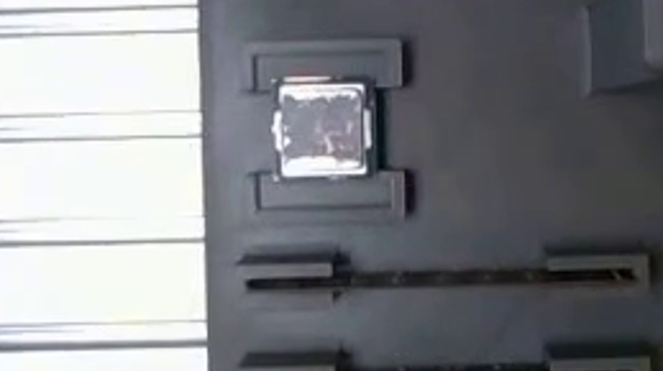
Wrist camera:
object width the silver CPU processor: 1.4 inches
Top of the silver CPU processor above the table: 0.8 inches
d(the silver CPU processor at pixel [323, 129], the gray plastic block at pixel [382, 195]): 1.2 inches
